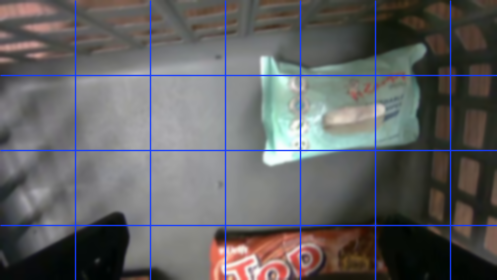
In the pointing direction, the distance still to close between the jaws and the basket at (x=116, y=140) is 111 millimeters.
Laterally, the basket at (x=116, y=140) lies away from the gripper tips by 108 millimeters to the left.
